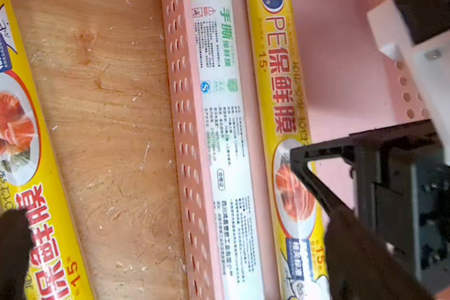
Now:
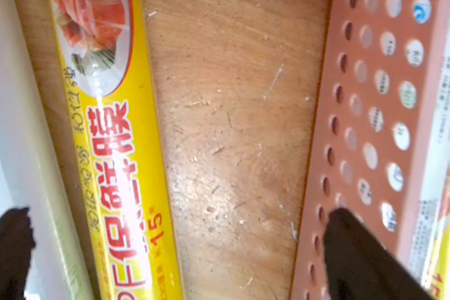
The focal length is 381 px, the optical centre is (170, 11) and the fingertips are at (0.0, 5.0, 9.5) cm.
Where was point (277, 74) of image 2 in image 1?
[146, 149]
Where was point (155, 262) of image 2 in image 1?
out of view
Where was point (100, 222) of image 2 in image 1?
[32, 279]
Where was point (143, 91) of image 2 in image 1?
[53, 176]
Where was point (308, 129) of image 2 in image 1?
[175, 183]
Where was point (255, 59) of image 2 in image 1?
[130, 142]
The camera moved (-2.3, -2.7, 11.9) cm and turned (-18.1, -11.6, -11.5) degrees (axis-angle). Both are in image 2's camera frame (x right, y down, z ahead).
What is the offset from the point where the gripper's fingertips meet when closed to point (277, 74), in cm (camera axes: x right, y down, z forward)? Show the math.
In image 1: (146, 149)
Lens distortion: small
Without the rotation = (146, 149) rotated by (18.1, 11.6, 11.5) degrees = (209, 24)
Parallax in x = 209 - 277 = -68 px
Pixels from centre = 209 - 170 = 39 px
Depth = (focal length * move right - pixels from centre * move ahead) / parallax = (381 * (-2.3) - 39 * 11.9) / (-68) = (-876.3 - 464.1) / (-68) = -1340.4 / (-68) = 19.7 cm
Right of the camera ~ 5.5 cm
Down from the camera ~ 3.1 cm
From the fingertips = (right, down, depth) - fingertips = (5.5, 3.1, 19.7) - (0.0, 5.0, 9.5) = (5.5, -1.9, 10.2) cm
Would the fingertips close on that exact spot? no
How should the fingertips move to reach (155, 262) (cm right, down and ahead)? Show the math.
In image 1: out of view, so can't triangulate
Depth ~ 16.8 cm
Right of the camera ~ -0.7 cm
Down from the camera ~ 10.4 cm
From the fingertips = (right, down, depth) - fingertips = (-0.7, 10.4, 16.8) - (0.0, 5.0, 9.5) = (-0.7, 5.4, 7.3) cm
Would the fingertips close on that exact spot? no
